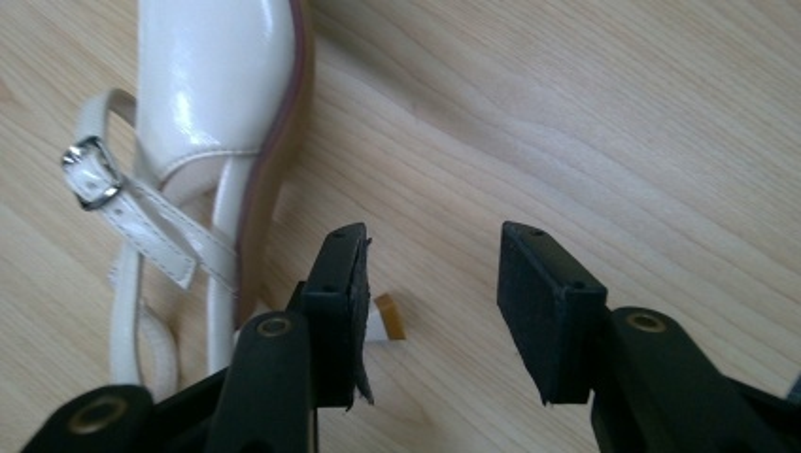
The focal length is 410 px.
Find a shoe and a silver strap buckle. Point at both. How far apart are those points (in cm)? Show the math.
Shoe: pixel (218, 114), depth: about 11.1 cm
Silver strap buckle: pixel (95, 180), depth: about 10.0 cm
Gap in the image plane: about 3.2 cm
Depth gap = 11.1 - 10.0 = 1.1 cm
Straight-line distance = sqrt(gap in the image plane^2 + depth gap^2) = sqrt(3.2^2 + 1.1^2) = 3.4 cm
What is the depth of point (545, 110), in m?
0.17
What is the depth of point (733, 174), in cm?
16.3
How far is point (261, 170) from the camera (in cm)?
12.1
